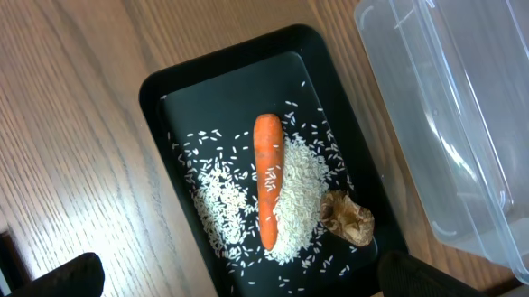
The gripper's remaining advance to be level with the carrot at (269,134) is 8 in.
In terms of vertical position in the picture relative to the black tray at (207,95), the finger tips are further down.
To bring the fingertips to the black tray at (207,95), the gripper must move 1 in to the left, 0 in up and 9 in forward.
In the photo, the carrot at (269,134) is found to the right of the gripper.
